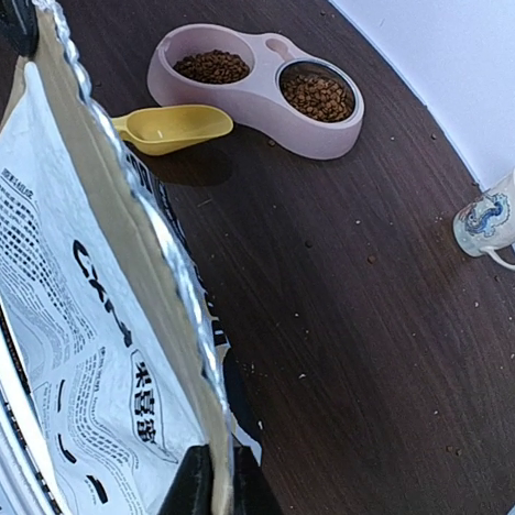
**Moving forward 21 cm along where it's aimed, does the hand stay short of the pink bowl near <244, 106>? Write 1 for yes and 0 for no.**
1

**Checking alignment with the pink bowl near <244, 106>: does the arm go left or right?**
right

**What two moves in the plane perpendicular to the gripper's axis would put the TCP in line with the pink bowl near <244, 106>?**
right by 3.5 cm, up by 8.8 cm

